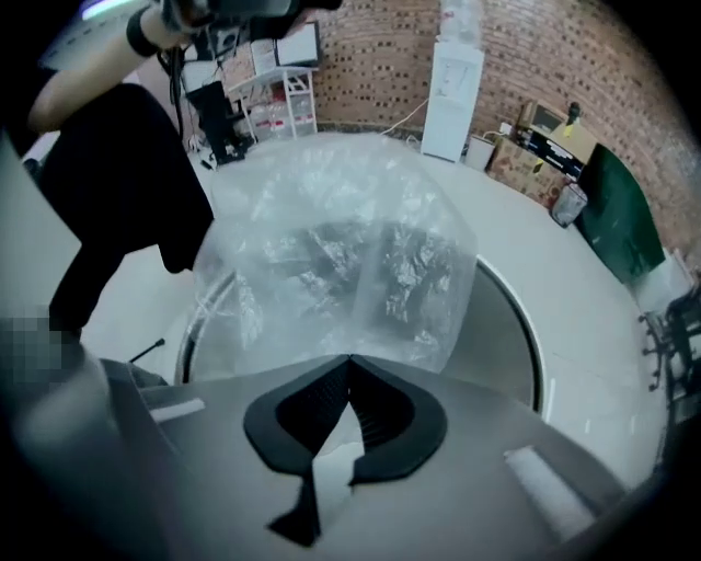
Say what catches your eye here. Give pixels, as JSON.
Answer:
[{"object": "clear plastic trash bag", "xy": [341, 274]}]

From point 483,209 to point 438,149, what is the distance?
0.69 meters

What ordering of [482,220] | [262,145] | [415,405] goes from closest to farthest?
[415,405]
[482,220]
[262,145]

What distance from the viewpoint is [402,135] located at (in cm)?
128.1

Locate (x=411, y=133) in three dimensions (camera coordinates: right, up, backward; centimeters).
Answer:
(56.8, 134.7, -123.0)

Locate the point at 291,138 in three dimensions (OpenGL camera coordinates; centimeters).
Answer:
(-63.6, 145.9, -141.3)

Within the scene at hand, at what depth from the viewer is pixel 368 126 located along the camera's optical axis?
4.435 ft

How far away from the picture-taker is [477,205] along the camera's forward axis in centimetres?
66.7

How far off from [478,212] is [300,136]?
74.08 inches

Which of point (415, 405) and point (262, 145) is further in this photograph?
point (262, 145)

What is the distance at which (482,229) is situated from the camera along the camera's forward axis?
0.57 meters

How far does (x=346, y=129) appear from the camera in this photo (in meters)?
1.46

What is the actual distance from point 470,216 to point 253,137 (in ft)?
8.05

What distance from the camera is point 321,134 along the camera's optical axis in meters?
1.52

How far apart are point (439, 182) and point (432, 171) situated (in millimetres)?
153

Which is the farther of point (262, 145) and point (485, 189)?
point (262, 145)

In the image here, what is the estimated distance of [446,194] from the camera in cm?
70.7

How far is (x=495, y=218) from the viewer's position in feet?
2.02
